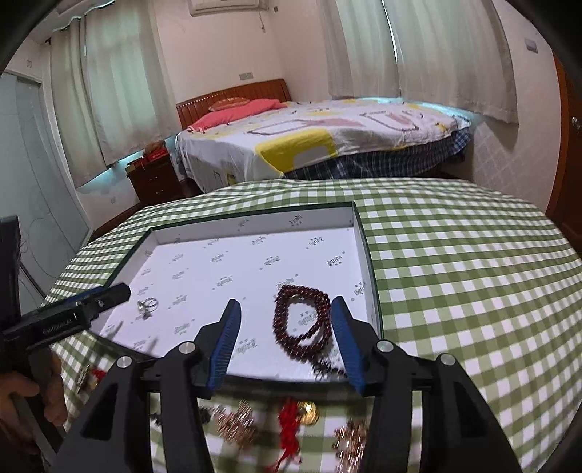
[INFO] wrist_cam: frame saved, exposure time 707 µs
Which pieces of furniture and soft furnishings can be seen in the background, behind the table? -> There is a bed with a patterned cover, a dark wooden bedside cabinet and pale curtains.
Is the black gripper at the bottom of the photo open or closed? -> Open
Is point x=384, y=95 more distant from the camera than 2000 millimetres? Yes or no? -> no
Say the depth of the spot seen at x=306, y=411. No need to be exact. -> around 123 millimetres
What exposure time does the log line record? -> 707 µs
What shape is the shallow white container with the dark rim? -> It is rectangular.
